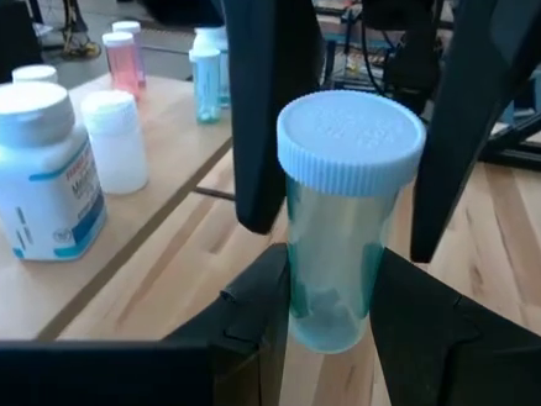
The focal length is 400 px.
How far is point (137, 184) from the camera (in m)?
0.267
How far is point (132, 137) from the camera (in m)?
0.251
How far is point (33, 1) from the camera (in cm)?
344.7
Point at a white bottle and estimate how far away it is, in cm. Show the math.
Pixel: (38, 172)
Edge pixels: (16, 83), (60, 259)
Size in pixels = sqrt((60 - 16)**2 + (259 - 83)**2) = 181 px
Actual size ~ 8.9 cm
Depth = focal length * actual size / size in pixels = 400 * 8.9 / 181 = 19.7 cm
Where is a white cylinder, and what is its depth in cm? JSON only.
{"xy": [32, 73], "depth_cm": 26.9}
